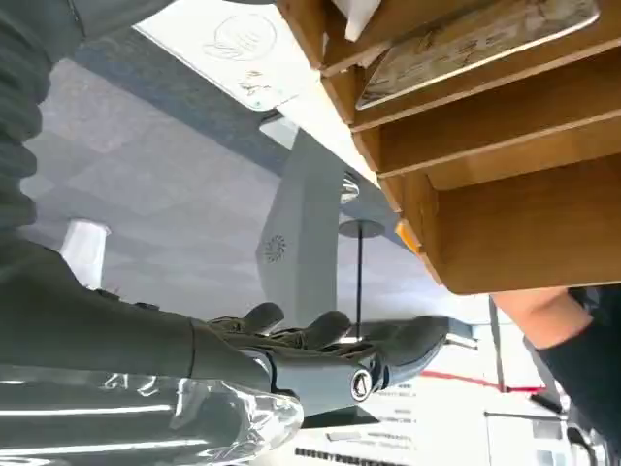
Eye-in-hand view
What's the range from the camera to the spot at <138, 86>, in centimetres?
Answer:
about 140.1 centimetres
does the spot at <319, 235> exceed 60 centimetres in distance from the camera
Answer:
yes
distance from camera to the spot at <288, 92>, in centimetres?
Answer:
about 24.7 centimetres
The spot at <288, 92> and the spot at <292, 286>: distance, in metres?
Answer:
about 1.048 metres
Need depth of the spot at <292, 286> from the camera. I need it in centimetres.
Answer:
about 126.5 centimetres
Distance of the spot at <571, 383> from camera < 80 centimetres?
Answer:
yes
